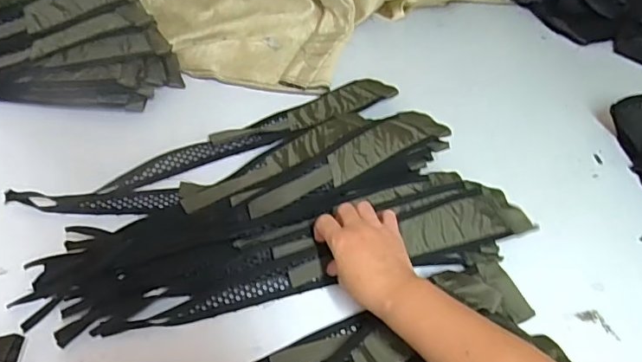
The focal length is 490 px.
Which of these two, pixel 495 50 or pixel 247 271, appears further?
pixel 495 50

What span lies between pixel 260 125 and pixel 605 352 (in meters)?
0.523

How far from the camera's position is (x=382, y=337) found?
1.662 feet

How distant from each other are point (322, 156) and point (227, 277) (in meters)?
0.201

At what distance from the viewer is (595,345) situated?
1.814 feet

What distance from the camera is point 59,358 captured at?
1.599ft

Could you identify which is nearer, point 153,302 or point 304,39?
point 153,302

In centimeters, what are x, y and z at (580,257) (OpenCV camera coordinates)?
(33.4, 9.9, 63.2)

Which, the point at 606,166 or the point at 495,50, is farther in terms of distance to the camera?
the point at 495,50

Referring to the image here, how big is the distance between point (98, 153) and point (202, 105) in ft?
0.552

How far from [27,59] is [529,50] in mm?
845

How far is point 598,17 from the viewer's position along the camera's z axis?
98.5 centimetres

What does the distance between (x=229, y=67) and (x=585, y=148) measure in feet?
1.899

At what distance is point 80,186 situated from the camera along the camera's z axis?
0.626 m

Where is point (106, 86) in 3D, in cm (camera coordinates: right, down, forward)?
(-31.6, -14.0, 72.3)

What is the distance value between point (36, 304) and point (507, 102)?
0.746m

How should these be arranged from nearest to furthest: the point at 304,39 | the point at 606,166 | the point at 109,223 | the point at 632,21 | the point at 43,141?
the point at 109,223 < the point at 43,141 < the point at 606,166 < the point at 304,39 < the point at 632,21

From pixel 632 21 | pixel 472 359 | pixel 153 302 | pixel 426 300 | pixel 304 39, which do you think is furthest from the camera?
pixel 632 21

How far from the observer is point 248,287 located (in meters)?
0.552

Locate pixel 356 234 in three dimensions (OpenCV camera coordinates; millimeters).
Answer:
(37, 55, 508)

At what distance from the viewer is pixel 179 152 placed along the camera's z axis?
0.665 m

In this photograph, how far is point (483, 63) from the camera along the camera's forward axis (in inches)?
35.38

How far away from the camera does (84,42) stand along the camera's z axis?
29.52 inches
